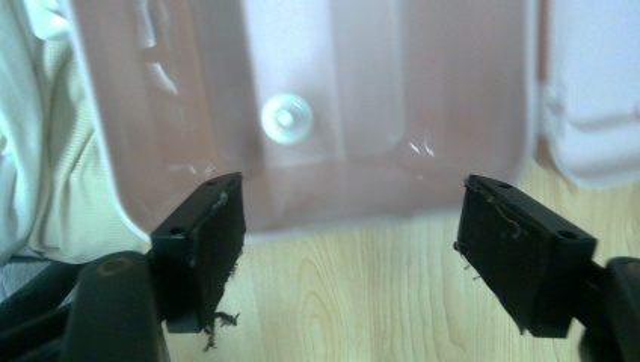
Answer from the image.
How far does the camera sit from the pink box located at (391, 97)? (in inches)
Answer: 9.4 inches
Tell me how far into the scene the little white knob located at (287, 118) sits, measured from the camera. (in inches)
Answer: 9.3 inches
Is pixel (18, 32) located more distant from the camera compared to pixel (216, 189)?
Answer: Yes
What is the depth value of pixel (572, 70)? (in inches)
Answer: 9.6 inches
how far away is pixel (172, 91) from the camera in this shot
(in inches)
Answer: 8.5 inches
